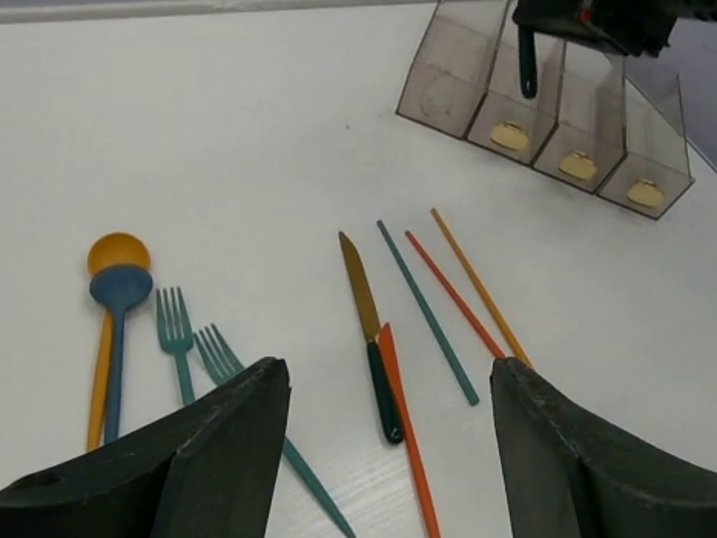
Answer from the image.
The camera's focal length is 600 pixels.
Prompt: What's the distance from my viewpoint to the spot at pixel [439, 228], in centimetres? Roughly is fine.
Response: Its depth is about 56 cm.

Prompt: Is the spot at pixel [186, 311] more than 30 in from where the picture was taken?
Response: No

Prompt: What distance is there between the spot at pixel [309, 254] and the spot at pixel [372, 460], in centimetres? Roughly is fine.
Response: It comes to 18 cm.

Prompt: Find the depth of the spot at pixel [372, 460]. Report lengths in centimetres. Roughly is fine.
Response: It's 41 cm away.

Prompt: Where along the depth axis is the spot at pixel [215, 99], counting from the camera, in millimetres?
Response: 596 mm.

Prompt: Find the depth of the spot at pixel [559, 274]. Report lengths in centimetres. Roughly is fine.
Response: 56 cm or so.

